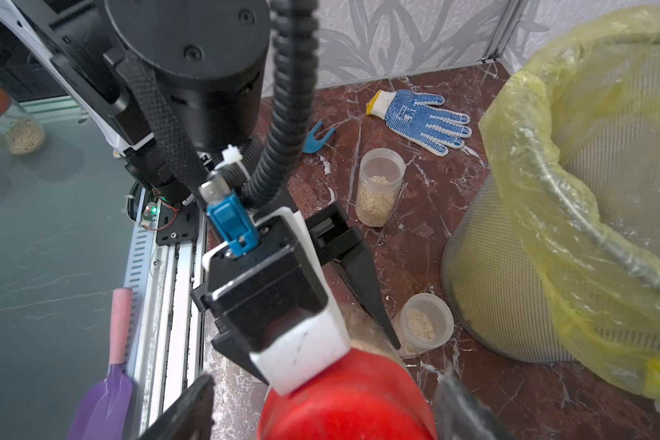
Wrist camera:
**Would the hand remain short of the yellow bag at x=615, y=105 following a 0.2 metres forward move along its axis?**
Yes

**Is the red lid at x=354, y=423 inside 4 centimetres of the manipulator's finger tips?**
Yes

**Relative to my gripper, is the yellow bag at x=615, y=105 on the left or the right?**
right

